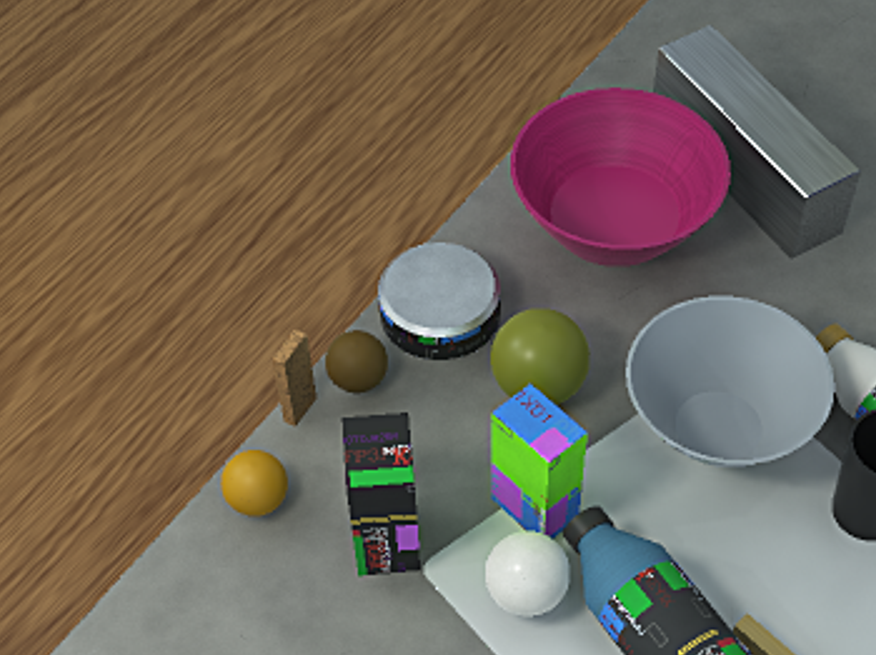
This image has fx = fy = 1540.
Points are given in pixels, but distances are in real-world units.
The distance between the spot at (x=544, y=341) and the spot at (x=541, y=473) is 0.115m.
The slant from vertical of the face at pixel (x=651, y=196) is 89°.
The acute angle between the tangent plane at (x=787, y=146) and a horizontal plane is 0°.
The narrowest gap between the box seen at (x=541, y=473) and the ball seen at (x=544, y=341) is 0.037m.
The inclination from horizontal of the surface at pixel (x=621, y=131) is 60°.
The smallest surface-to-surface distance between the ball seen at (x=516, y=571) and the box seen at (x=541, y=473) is 0.010m.
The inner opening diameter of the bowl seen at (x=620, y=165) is 0.150m.
